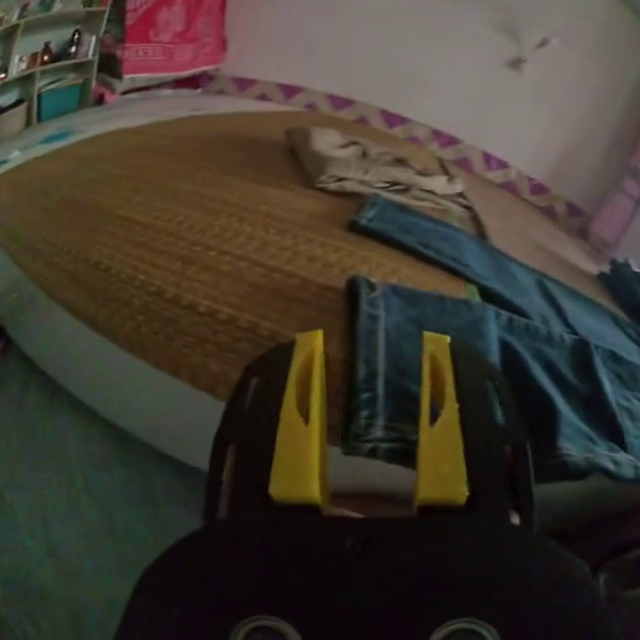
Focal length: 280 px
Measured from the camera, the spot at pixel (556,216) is 1803 mm away.
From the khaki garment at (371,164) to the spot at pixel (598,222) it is 2454 mm.
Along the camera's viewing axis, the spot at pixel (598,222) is 1478 mm out.
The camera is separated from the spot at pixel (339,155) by 604 mm.
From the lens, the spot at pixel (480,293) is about 375 mm away.
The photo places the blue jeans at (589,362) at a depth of 302 mm.
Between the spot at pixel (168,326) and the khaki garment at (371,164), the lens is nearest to the spot at pixel (168,326).
